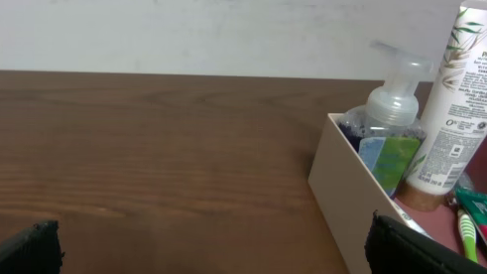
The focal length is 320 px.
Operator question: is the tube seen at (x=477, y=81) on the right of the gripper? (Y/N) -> Y.
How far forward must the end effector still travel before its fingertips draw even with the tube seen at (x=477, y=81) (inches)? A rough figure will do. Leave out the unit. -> 8
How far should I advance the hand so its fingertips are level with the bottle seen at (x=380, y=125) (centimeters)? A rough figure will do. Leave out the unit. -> 19
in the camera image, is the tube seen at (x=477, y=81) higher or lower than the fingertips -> Higher.
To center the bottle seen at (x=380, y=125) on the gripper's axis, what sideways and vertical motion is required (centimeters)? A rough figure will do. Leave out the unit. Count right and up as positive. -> 16, -6
